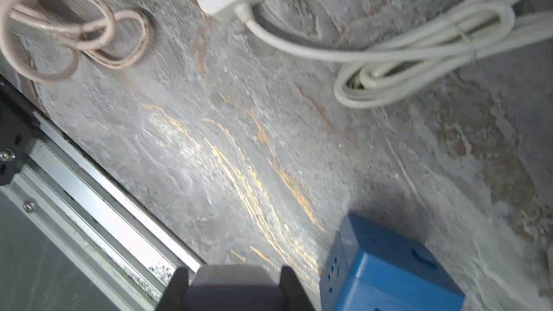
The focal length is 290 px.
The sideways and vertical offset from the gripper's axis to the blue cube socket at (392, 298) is 8.8cm right and 7.2cm down.
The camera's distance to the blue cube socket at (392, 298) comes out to 16.7cm.
